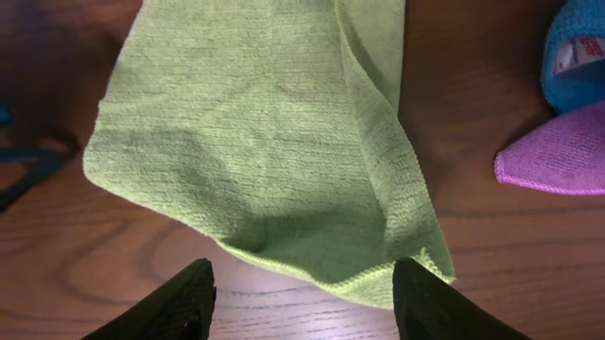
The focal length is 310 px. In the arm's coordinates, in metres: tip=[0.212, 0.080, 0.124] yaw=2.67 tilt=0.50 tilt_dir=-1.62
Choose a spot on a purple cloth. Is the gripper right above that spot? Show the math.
Purple cloth: pixel (551, 161)
Spot straight below the gripper: (339, 222)
Offset right in the image ≈ 0.129 m
Offset up in the image ≈ 0.042 m
Image right, in the arm's axes = (cos(yaw), sin(yaw)) = (cos(2.67), sin(2.67)) = (-0.891, 0.454)
Image up, in the arm's axes = (-sin(yaw), cos(yaw)) = (-0.454, -0.891)
Move = offset right · image right + offset up · image up = 0.129 · (-0.891, 0.454) + 0.042 · (-0.454, -0.891) = (-0.134, 0.021) m
Goal = tip + move = (0.212, 0.080) + (-0.134, 0.021) = (0.078, 0.101) m
Length of the move = √((-0.134)² + 0.021²) = 0.136 m
Lined up (within 0.02 m)? 0.136 ≥ 0.02, so no
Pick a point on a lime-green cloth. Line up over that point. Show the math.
Lime-green cloth: pixel (249, 141)
Spot straight below the gripper: (339, 222)
Offset right in the image ≈ -0.071 m
Offset up in the image ≈ 0.059 m
Image right, in the arm's axes = (cos(yaw), sin(yaw)) = (cos(2.67), sin(2.67)) = (-0.891, 0.454)
Image up, in the arm's axes = (-sin(yaw), cos(yaw)) = (-0.454, -0.891)
Move = offset right · image right + offset up · image up = -0.071 · (-0.891, 0.454) + 0.059 · (-0.454, -0.891) = (0.036, -0.085) m
Goal = tip + move = (0.212, 0.080) + (0.036, -0.085) = (0.248, -0.005) m
Length of the move = √(0.036² + (-0.085)²) = 0.092 m
Lined up already (within 0.02 m)? 0.092 ≥ 0.02, so no
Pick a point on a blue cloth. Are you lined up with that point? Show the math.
Blue cloth: pixel (572, 93)
Spot straight below the gripper: (339, 222)
Offset right in the image ≈ 0.144 m
Offset up in the image ≈ 0.085 m
Image right, in the arm's axes = (cos(yaw), sin(yaw)) = (cos(2.67), sin(2.67)) = (-0.891, 0.454)
Image up, in the arm's axes = (-sin(yaw), cos(yaw)) = (-0.454, -0.891)
Move = offset right · image right + offset up · image up = 0.144 · (-0.891, 0.454) + 0.085 · (-0.454, -0.891) = (-0.167, -0.010) m
Goal = tip + move = (0.212, 0.080) + (-0.167, -0.010) = (0.045, 0.070) m
Length of the move = √((-0.167)² + (-0.010)²) = 0.167 m
Lined up (within 0.02 m)? 0.167 ≥ 0.02, so no
